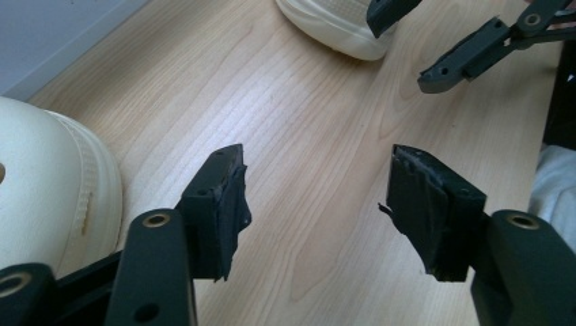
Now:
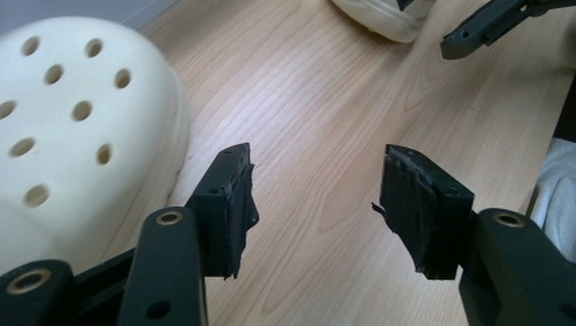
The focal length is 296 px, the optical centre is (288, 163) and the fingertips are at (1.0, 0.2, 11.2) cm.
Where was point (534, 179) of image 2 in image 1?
[529, 197]
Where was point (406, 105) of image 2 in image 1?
[382, 131]
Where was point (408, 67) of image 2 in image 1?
[379, 87]
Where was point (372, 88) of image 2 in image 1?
[342, 115]
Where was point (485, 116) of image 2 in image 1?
[469, 133]
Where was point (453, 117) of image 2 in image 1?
[434, 137]
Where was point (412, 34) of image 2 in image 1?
[380, 50]
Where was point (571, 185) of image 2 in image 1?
[572, 200]
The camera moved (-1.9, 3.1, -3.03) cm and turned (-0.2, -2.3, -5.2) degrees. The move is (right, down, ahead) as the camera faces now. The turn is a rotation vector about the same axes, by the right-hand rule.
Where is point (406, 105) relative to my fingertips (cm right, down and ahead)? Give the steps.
Same point in image 1: (382, 131)
Lens distortion: small
With the camera's turn undone = (382, 131) rotated by (0.2, 2.3, 5.2) degrees = (398, 139)
Parallax in y = 139 − 105 = 34 px
Pixels from centre = 139 − 163 = -24 px
Depth = (focal length × move down − pixels from centre × move ahead) / parallax = (296 × 3.1 − (-24) × (-3.03)) / 34 = (917.6 − 72.72) / 34 = 844.88 / 34 = 24.8 cm
Right of the camera = (x − centre x) × depth / focal length = (406 − 288) × 24.8 / 296 = 9.9 cm
Down from the camera = (y − centre y) × depth / focal length = (105 − 163) × 24.8 / 296 = -4.9 cm
From the fingertips = (right, down, depth) − fingertips = (9.9, -4.9, 24.8) − (1.0, 0.2, 11.2) = (8.9, -5.1, 13.6) cm
If I closed now, would that point be between the fingertips? no
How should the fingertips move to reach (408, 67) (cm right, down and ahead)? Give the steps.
Same point in image 1: (379, 87)
Lens distortion: small
With the camera's turn undone = (379, 87) rotated by (0.2, 2.3, 5.2) degrees = (399, 94)
Parallax in y = 94 − 67 = 27 px
Pixels from centre = 94 − 163 = -69 px
Depth = (focal length × move down − pixels from centre × move ahead) / parallax = (296 × 3.1 − (-69) × (-3.03)) / 27 = (917.6 − 209.07) / 27 = 708.53 / 27 = 26.2 cm
Right of the camera = (x − centre x) × depth / focal length = (408 − 288) × 26.2 / 296 = 10.6 cm
Down from the camera = (y − centre y) × depth / focal length = (67 − 163) × 26.2 / 296 = -8.5 cm
From the fingertips = (right, down, depth) − fingertips = (10.6, -8.5, 26.2) − (1.0, 0.2, 11.2) = (9.6, -8.7, 15.0) cm
If I closed now, would that point be between the fingertips? no
